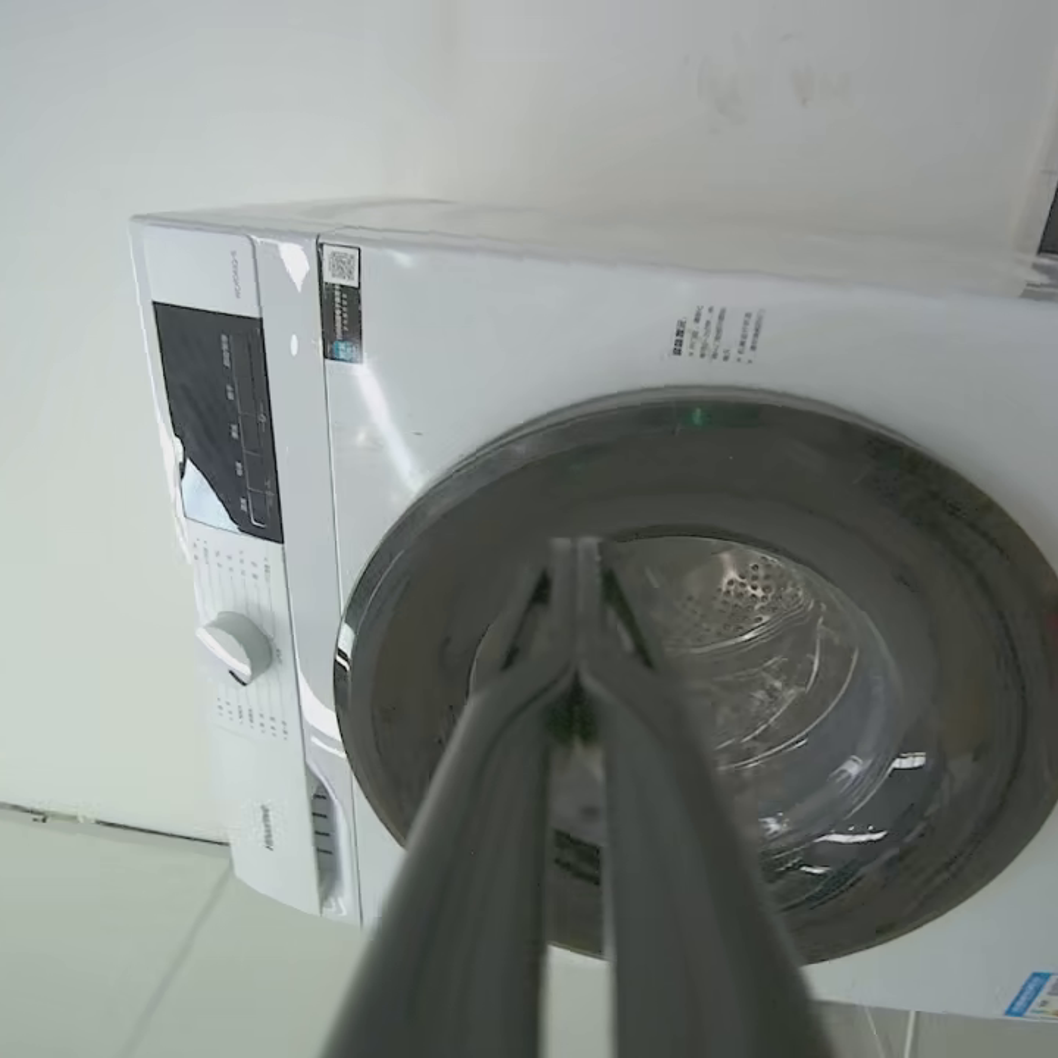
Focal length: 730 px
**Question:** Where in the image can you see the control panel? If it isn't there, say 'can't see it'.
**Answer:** <218, 426>

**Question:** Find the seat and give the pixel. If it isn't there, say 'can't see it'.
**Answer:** can't see it

